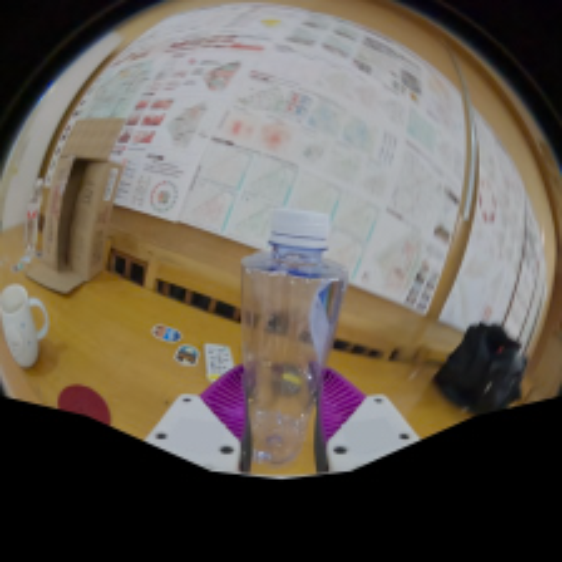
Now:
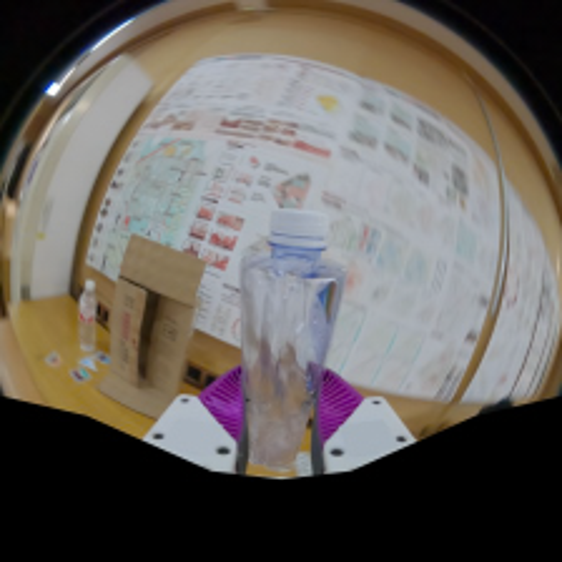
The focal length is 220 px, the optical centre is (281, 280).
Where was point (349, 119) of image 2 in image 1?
[289, 30]
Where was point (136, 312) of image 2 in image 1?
[64, 180]
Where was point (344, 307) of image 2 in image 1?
[270, 163]
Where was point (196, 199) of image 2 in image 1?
[137, 96]
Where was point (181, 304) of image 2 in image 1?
[99, 162]
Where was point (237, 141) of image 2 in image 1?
[180, 53]
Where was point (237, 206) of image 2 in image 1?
[169, 92]
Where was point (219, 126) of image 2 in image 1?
[168, 48]
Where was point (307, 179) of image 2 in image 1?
[237, 64]
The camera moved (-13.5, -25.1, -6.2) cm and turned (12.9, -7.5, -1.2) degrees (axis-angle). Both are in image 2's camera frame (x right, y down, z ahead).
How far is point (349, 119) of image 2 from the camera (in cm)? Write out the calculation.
In image 1: (289, 30)
Lens distortion: too large to triangulate
Depth by eye ≈ 58.2 cm
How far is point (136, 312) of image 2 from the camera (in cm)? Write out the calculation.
In image 1: (64, 180)
Lens distortion: too large to triangulate
Depth by eye ≈ 42.4 cm
